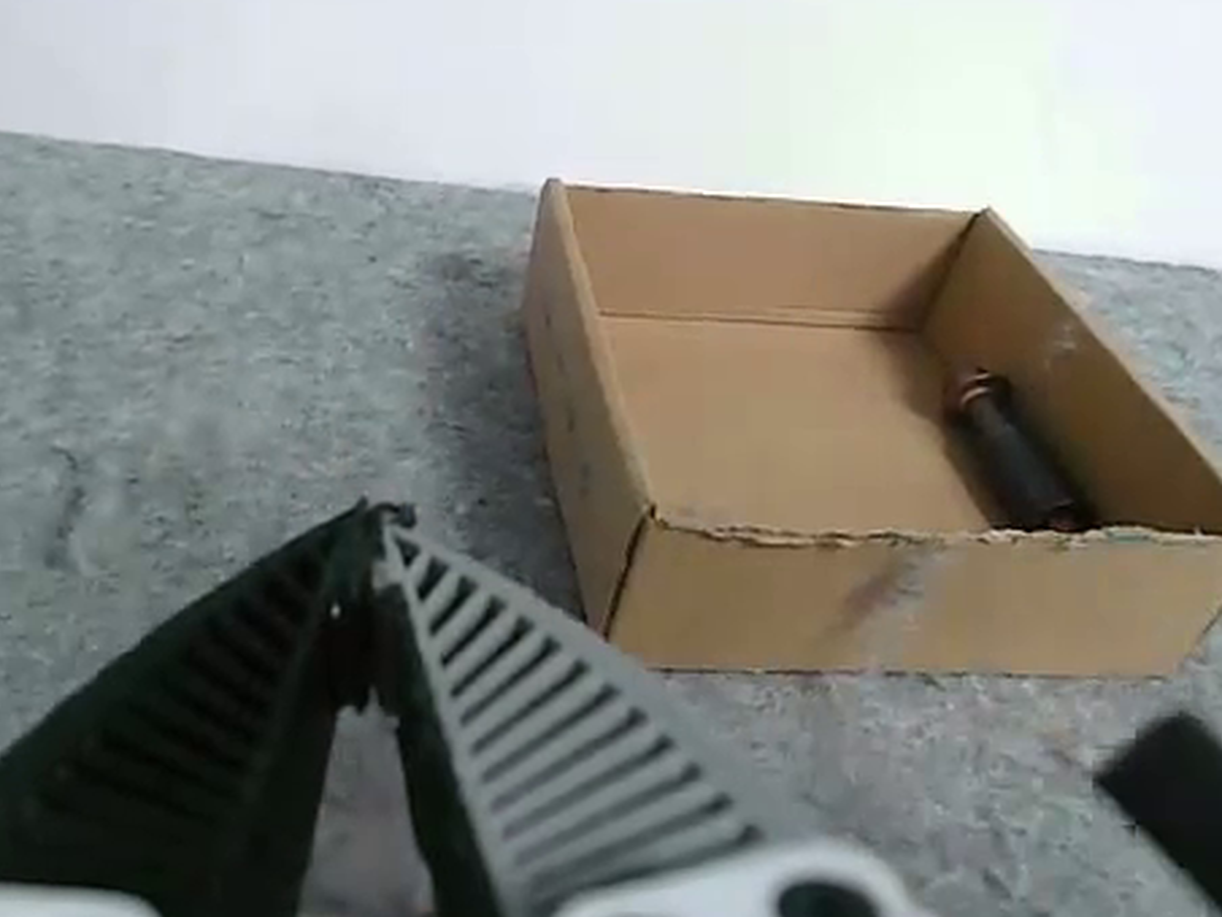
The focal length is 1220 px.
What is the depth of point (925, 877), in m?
0.250
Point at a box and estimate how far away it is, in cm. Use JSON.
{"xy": [850, 596], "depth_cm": 27.3}
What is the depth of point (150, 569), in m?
0.294
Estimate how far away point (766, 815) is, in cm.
8.8
